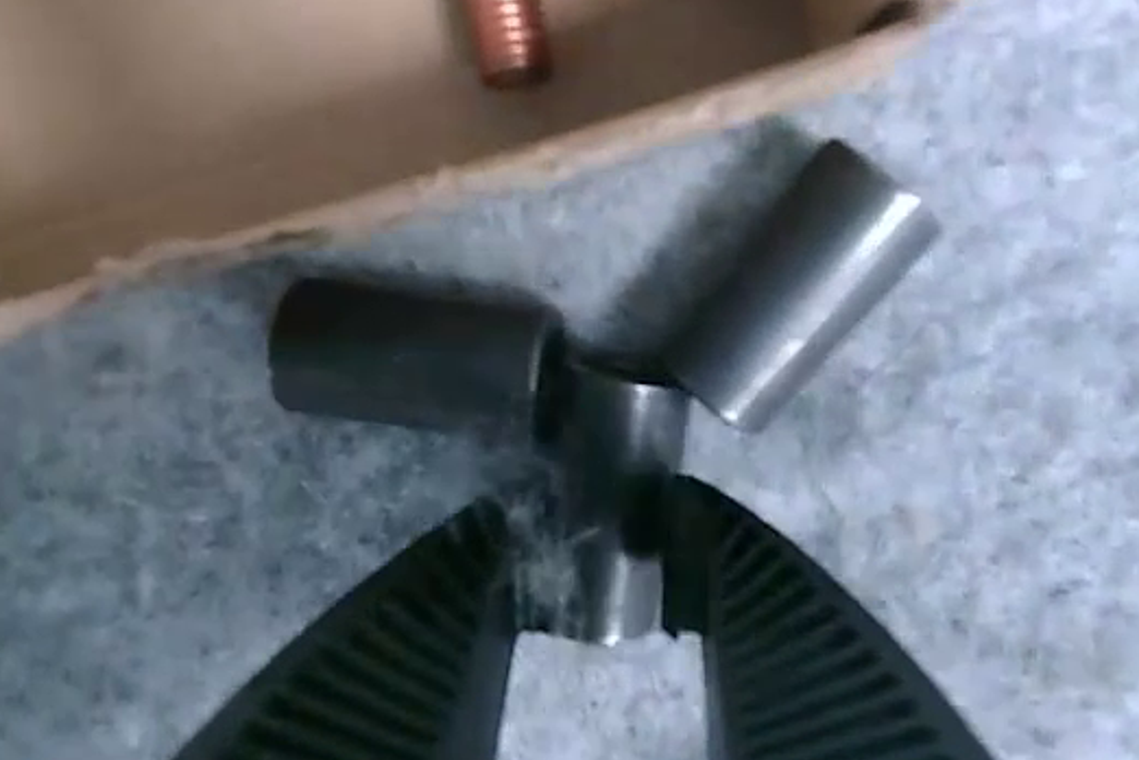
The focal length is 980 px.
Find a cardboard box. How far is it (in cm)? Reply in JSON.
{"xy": [190, 46], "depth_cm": 13.0}
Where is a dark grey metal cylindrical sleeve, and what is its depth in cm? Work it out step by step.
Position in the image: (845, 232)
Endpoints: (708, 404), (890, 177)
Span in the image = √((890 - 708)² + (404 - 177)²) = 291 px
Real span ≈ 3.3 cm
Distance = focal length × real span / span in the image = 980 × 3.3 / 291 = 11.1 cm
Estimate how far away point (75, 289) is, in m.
0.088
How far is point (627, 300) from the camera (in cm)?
13.0
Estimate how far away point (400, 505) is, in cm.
13.7
